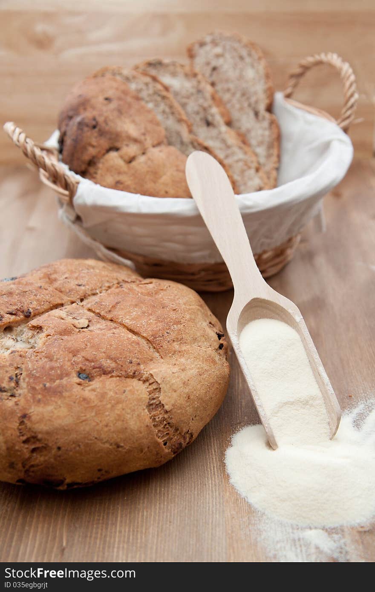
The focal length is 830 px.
Input: Quick one: depth of the wicker basket, in cm? Answer in JSON.
Output: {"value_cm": 58.9}
Input: Compared to 4 cm, is the wooden scoop handle near (224, 222) wider? Answer in JSON.
Output: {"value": false}
Input: The wooden scoop: how long, in cm? Answer in JSON.
Output: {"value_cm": 19.8}
Input: Exceeds 38 cm in width: the wicker basket? Answer in JSON.
Output: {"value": false}
Input: Where along the depth axis is the white cloth liner, counting from the camera, in cm? Answer in JSON.
Output: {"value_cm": 54.6}
